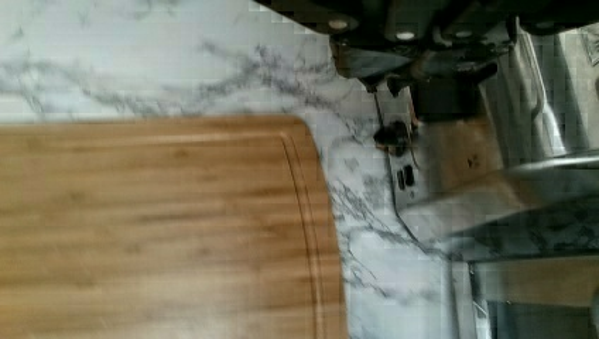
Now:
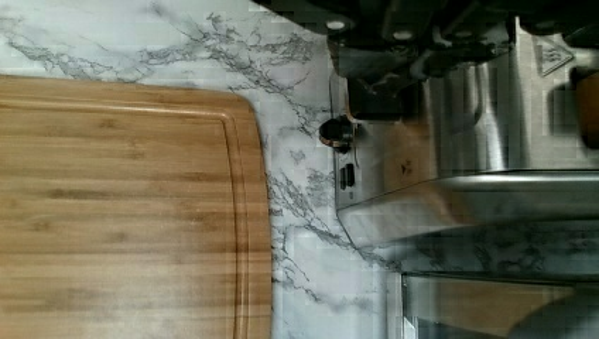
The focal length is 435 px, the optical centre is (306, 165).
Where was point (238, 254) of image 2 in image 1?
[309, 259]
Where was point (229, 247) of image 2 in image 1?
[301, 253]
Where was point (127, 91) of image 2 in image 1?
[194, 122]
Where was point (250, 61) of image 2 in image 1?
[298, 83]
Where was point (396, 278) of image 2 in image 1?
[463, 267]
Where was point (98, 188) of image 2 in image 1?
[180, 211]
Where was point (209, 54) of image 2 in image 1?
[261, 81]
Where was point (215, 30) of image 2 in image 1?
[263, 60]
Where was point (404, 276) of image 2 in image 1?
[471, 263]
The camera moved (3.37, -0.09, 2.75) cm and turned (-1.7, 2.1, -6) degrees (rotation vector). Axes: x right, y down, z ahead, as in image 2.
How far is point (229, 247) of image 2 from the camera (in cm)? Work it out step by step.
Same point in image 1: (301, 253)
Lens distortion: small
Corrected for the turn = (301, 253) rotated by (1.7, -2.1, 6) degrees = (277, 238)
Disparity in x = 277 - 229 = 48 px
Pixels from centre = 277 - 306 = -29 px
Depth = (focal length · move right - pixels from centre · move ahead) / disparity = (435 · 3.37 - (-29) · 2.75) / 48 = (1465.95 - (-79.75)) / 48 = 1545.7 / 48 = 32.2 cm
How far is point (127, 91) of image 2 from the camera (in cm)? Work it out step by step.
Same point in image 1: (194, 122)
Lens distortion: small
Corrected for the turn = (194, 122) rotated by (1.7, -2.1, 6) degrees = (182, 96)
Disparity in x = 182 - 127 = 55 px
Pixels from centre = 182 - 306 = -124 px
Depth = (focal length · move right - pixels from centre · move ahead) / disparity = (435 · 3.37 - (-124) · 2.75) / 55 = (1465.95 - (-341)) / 55 = 1806.95 / 55 = 32.9 cm
